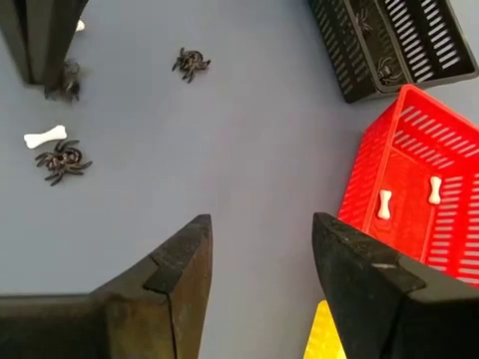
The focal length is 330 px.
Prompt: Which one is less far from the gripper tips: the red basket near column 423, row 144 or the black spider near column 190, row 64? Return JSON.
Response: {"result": "black spider"}

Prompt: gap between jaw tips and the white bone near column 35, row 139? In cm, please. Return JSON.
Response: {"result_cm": 17.9}

